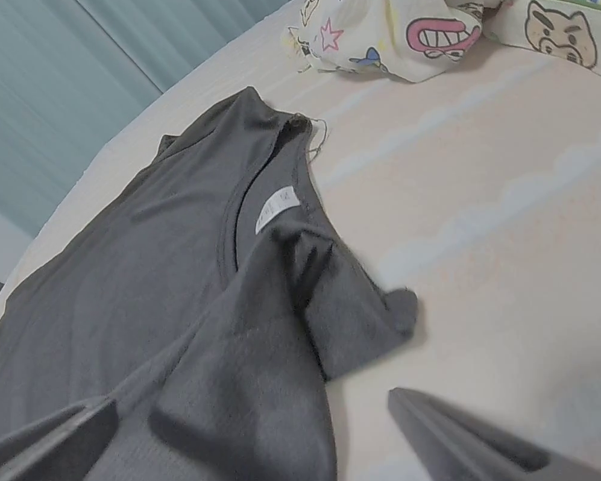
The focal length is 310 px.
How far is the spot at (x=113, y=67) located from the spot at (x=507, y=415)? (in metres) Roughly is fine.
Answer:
Roughly 1.84m
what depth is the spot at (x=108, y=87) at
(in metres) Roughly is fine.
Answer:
Roughly 1.35m
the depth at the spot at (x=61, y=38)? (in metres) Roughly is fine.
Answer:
Roughly 1.13m
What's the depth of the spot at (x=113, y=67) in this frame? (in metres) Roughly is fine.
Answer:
Roughly 1.29m
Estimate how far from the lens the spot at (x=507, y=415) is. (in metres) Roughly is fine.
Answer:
Roughly 0.07m
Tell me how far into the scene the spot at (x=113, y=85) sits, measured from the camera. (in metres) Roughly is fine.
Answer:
Roughly 1.36m
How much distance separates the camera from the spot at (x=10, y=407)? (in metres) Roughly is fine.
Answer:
Roughly 0.20m
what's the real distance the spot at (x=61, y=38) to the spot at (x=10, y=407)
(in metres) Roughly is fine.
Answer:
Roughly 1.78m
